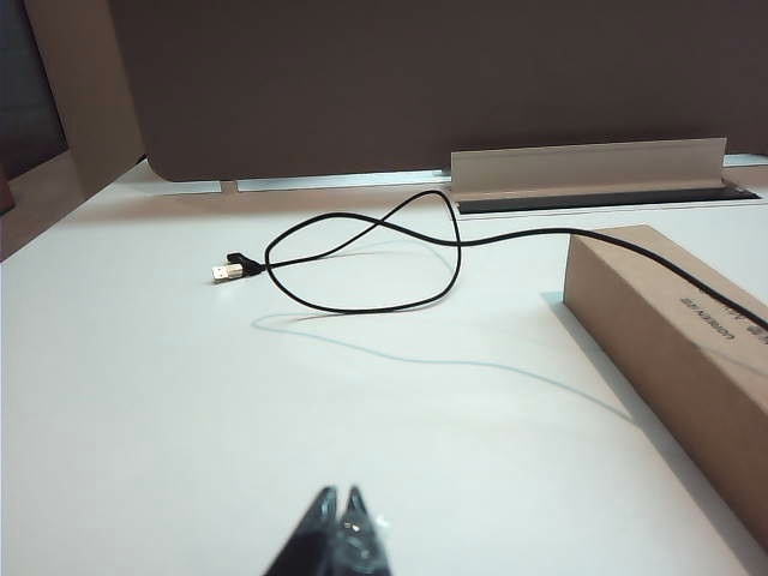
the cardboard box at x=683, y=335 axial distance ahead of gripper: 19 cm
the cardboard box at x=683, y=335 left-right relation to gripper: right
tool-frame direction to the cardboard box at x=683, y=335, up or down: down
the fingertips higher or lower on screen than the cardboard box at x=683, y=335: lower
